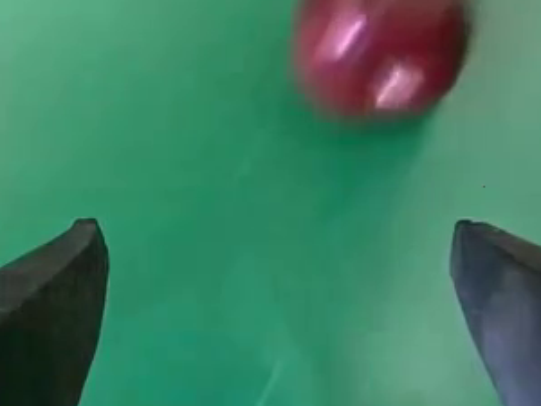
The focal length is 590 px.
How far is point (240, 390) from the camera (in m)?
0.198
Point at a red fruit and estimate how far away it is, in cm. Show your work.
Location: (379, 40)
Edge pixels: (298, 18), (464, 18)
Size in pixels = 464 - 298 = 166 px
True size: about 6.0 cm
Distance from the camera = focal length * true size / size in pixels = 590 * 6.0 / 166 = 21.3 cm
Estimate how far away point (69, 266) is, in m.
0.085
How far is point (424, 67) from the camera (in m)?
0.209
